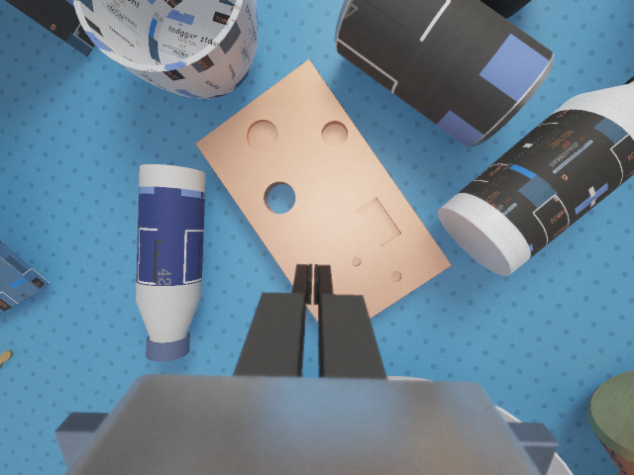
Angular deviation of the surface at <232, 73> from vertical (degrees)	10
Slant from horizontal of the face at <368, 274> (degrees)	0
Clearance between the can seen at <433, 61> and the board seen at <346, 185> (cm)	2
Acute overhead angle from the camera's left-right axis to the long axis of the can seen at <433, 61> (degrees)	37
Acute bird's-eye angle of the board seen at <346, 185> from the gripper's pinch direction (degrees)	54
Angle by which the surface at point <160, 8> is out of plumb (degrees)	20
